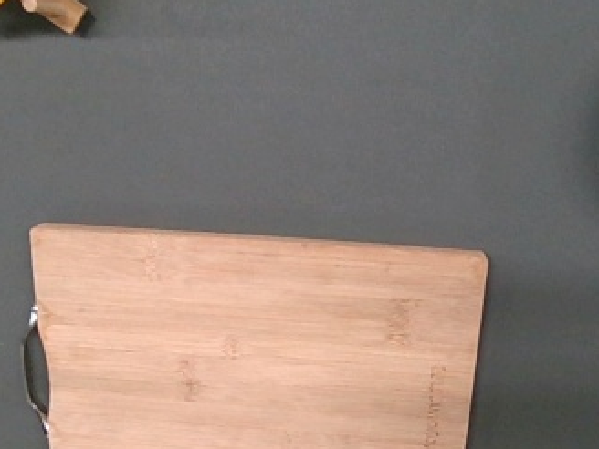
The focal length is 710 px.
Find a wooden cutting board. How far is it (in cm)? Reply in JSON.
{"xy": [252, 382], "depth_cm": 53.5}
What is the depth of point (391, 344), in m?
0.516
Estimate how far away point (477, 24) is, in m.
0.454
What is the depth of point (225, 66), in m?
0.476
